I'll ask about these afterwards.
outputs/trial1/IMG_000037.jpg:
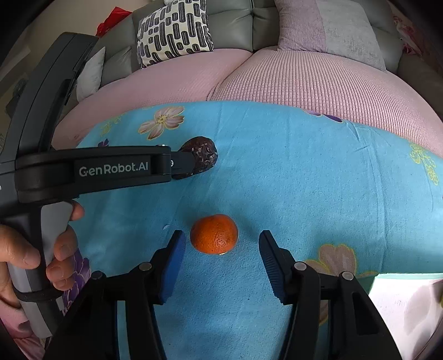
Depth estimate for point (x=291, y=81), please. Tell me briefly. The depth is 254 mm.
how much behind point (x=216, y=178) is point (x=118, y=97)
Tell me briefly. Around 283 mm, I think.
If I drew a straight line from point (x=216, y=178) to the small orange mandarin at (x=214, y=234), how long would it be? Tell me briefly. Roughly 71 mm in a straight line.
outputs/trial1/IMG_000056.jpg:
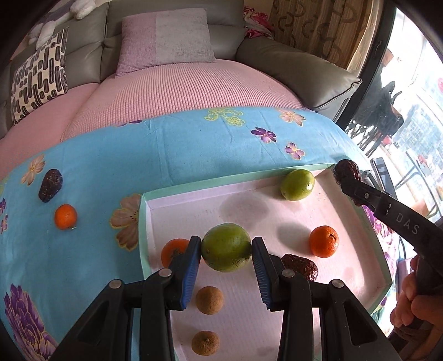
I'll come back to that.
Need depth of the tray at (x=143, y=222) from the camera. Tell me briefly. It's roughly 152 mm from the lens.
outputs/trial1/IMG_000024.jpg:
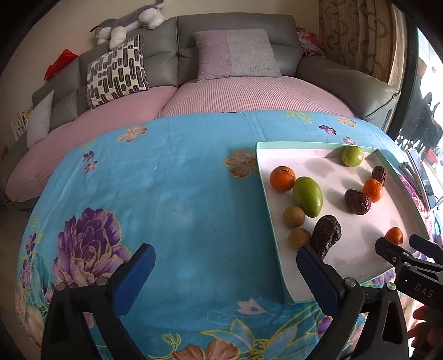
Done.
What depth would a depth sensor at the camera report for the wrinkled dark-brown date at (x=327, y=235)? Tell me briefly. Around 148 mm.
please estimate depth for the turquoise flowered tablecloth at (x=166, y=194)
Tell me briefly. 240 mm or so.
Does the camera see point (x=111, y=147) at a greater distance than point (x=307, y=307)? Yes.
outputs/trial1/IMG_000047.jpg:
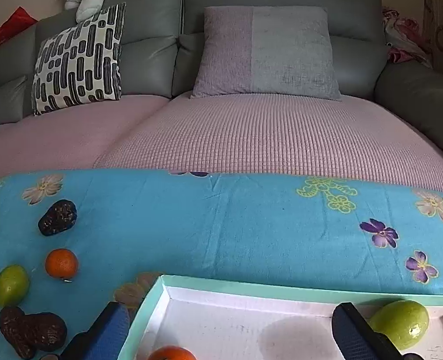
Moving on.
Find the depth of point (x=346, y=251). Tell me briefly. Approximately 241 mm.
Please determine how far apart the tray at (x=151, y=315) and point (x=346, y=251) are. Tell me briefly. ~193 mm
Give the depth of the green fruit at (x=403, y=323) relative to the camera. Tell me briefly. Estimated at 135 mm.
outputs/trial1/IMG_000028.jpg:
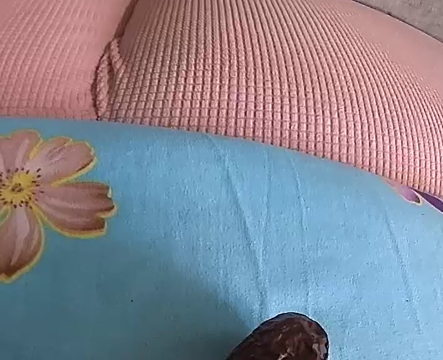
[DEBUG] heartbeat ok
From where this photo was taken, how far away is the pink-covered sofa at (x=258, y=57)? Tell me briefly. About 318 mm from the camera.
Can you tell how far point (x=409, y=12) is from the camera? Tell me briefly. It's roughly 527 mm from the lens.
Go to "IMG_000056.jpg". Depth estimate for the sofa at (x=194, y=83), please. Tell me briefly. About 384 mm.
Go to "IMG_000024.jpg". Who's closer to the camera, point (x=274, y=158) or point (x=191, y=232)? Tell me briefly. Going with point (x=191, y=232).
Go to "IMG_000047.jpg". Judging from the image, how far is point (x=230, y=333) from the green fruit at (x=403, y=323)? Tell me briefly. Roughly 131 mm in a straight line.
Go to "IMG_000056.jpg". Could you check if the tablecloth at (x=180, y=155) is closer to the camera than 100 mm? No.
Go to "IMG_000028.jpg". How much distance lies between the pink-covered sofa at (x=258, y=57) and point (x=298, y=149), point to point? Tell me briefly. Best guess: 92 mm.
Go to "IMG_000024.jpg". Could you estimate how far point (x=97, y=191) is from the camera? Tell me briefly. Around 253 mm.
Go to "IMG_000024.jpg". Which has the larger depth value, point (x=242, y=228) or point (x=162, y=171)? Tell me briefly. Probably point (x=162, y=171).
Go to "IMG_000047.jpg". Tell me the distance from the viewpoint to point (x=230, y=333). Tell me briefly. Close to 178 mm.
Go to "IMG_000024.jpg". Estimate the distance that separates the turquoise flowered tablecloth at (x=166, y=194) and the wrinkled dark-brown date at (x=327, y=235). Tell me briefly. Just about 216 mm.
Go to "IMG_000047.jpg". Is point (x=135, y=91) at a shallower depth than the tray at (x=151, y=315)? No.
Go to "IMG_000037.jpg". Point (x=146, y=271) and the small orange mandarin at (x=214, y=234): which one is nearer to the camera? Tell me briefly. Point (x=146, y=271), it seems.
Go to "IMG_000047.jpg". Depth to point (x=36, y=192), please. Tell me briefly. About 371 mm.
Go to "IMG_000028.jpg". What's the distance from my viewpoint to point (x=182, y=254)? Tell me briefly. That's 161 mm.
